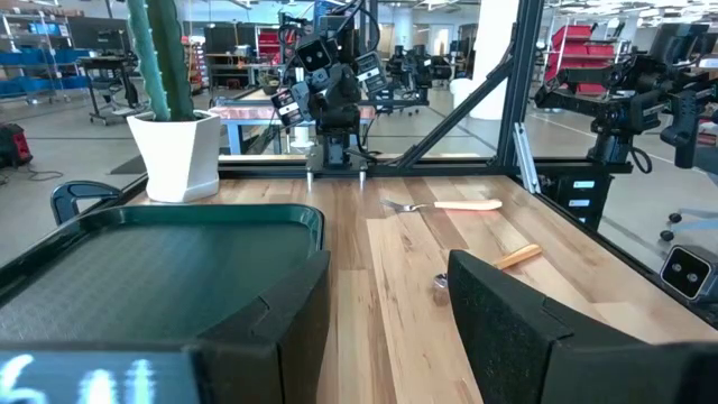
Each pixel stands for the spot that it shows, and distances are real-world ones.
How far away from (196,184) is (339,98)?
0.971 ft

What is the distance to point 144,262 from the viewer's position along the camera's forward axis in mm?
451

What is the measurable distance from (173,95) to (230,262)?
327 millimetres

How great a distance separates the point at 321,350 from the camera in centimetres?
9.2

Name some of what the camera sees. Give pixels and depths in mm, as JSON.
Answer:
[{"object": "spoon", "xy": [511, 259], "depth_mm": 452}, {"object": "tray", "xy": [135, 276], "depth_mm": 420}, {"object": "fork", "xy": [443, 205], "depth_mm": 623}]

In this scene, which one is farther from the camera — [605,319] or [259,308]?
[605,319]

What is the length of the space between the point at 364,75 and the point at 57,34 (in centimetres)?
582.5

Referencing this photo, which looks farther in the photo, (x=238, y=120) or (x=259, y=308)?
(x=238, y=120)

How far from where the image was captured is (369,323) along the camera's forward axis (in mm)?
355

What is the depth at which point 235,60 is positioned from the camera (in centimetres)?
434.1

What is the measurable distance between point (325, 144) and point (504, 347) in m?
0.70

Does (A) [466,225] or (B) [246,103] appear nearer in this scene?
(A) [466,225]

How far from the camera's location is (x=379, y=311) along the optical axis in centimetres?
37.2

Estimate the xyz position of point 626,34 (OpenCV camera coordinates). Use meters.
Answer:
(3.293, -2.122, 4.458)

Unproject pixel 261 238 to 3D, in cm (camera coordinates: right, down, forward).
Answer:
(-14.0, 4.7, 51.2)

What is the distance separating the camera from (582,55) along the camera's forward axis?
4661mm

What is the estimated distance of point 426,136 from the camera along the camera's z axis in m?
0.75

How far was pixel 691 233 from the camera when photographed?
2.24m
